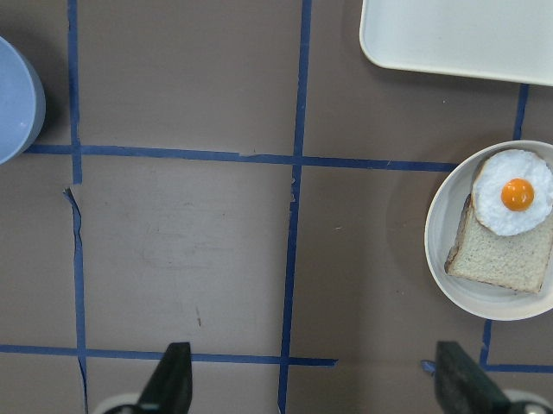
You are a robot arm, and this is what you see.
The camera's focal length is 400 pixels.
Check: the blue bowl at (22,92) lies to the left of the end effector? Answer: Yes.
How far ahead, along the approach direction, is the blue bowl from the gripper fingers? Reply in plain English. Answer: 0.268 metres in the pointing direction.
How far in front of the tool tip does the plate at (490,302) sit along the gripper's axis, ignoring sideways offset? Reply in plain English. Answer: 0.287 metres in the pointing direction.
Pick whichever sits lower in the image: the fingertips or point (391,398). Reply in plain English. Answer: Point (391,398) is lower in the image.
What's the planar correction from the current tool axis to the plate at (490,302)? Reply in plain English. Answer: The in-plane displacement from the gripper axis to the plate at (490,302) amounts to 0.225 metres right and 0.082 metres down.
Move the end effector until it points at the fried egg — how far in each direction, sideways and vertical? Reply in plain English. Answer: The offset is 0.229 metres right and 0.054 metres up.
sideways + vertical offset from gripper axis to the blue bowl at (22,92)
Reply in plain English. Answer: The in-plane displacement from the gripper axis to the blue bowl at (22,92) amounts to 0.280 metres left and 0.148 metres up.
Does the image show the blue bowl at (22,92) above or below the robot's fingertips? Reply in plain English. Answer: In the image, the blue bowl at (22,92) is above the robot's fingertips.
